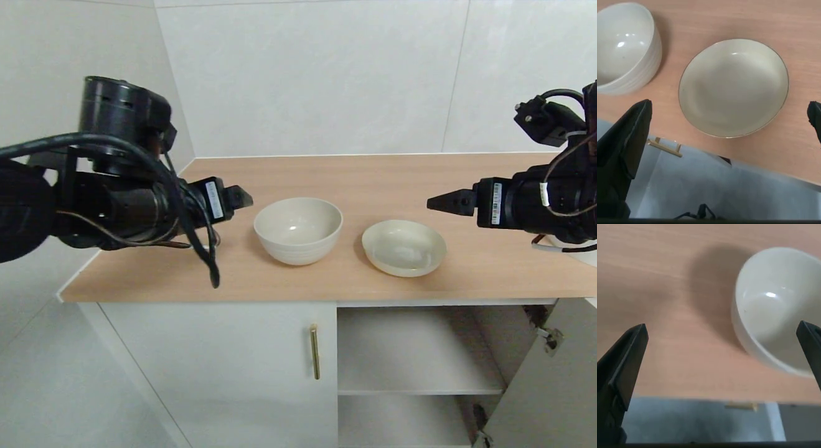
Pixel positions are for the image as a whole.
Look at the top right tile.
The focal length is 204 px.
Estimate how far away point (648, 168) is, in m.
1.052
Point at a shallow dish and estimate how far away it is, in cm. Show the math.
Position in the image: (734, 87)
Edge pixels: (678, 88), (788, 88)
Span in pixels = 788 − 678 = 110 px
Real span ≈ 13.7 cm
Depth = focal length × real span / span in pixels = 204 × 13.7 / 110 = 25.4 cm
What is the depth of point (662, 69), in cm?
29.9
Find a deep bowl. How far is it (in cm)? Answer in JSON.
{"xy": [612, 47], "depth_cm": 33.2}
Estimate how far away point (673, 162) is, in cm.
106.9
